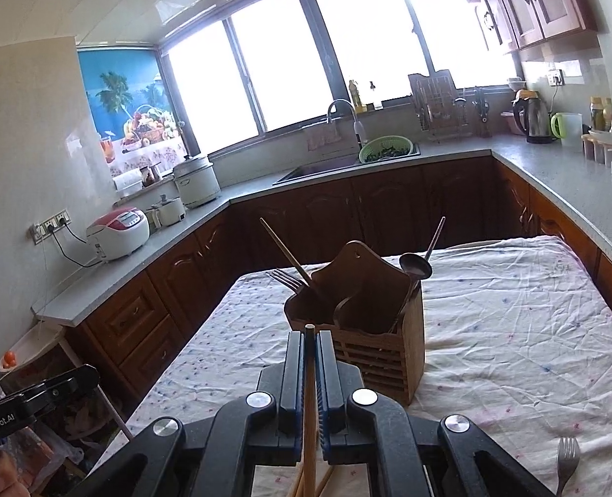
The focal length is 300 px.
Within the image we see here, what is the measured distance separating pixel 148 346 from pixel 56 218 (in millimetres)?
868

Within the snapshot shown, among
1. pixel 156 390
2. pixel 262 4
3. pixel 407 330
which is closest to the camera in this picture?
pixel 407 330

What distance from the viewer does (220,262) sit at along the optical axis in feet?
5.254

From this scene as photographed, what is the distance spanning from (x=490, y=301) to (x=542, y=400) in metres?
0.210

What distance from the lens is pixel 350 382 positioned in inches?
3.52

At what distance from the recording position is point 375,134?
1784mm

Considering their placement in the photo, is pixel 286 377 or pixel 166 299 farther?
pixel 166 299

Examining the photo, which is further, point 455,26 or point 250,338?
point 455,26

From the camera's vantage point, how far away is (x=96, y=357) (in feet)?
2.936

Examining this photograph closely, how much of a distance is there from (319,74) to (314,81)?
70 mm

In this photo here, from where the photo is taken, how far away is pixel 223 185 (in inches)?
93.97

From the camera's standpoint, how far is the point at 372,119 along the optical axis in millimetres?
1759

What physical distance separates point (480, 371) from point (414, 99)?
162.2 centimetres

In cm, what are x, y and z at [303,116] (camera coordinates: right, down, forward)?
(-2.0, -99.2, 211.8)

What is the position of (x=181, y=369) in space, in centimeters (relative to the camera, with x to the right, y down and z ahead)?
(-23.6, 22.6, 50.6)

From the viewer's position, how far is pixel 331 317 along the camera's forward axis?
0.378 meters

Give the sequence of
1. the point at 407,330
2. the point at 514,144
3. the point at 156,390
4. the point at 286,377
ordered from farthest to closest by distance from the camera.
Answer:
the point at 514,144
the point at 156,390
the point at 407,330
the point at 286,377

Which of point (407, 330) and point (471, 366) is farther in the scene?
point (471, 366)

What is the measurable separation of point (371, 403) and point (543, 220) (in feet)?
3.101

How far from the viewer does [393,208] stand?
144.7 cm

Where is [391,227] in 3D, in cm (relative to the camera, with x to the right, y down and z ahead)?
(43.2, -11.0, 149.5)

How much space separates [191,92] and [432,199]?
2.149 metres

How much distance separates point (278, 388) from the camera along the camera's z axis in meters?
0.087
